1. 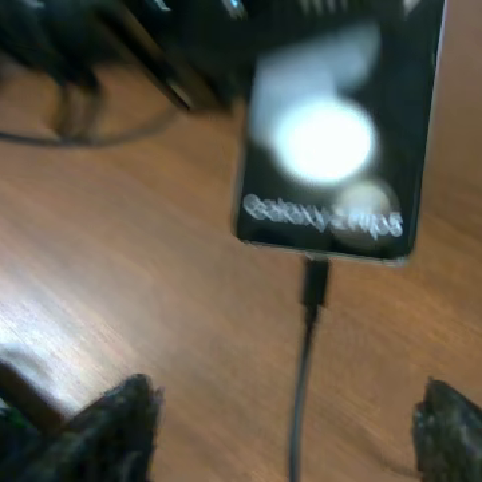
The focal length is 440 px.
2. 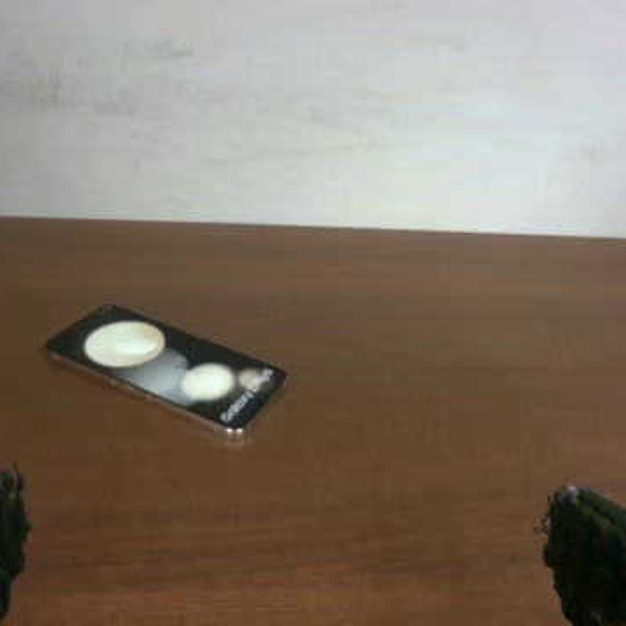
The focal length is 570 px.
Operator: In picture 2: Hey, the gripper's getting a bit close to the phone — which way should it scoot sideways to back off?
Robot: right
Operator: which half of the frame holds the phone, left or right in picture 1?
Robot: right
